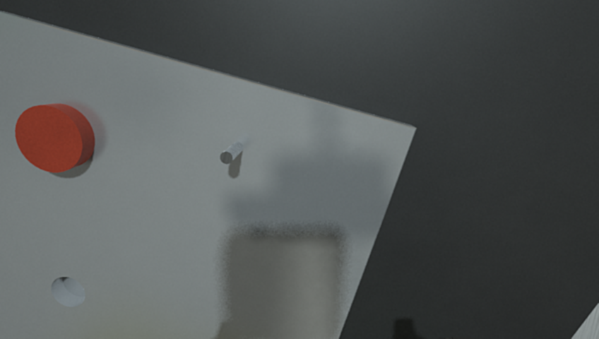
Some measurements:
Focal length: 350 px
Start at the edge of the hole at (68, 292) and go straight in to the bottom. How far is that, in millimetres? 8
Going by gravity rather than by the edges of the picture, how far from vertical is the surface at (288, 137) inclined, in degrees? 90
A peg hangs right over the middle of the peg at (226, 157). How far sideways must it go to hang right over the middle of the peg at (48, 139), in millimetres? 74
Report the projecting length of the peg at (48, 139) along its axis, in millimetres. 8
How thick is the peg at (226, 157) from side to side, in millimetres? 5
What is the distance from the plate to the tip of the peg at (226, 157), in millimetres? 18
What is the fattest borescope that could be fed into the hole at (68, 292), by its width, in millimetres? 17
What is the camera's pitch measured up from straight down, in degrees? 16
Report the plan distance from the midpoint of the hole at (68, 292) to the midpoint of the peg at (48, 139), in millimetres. 77
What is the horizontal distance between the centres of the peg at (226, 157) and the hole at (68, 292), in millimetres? 112
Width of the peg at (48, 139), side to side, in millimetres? 27
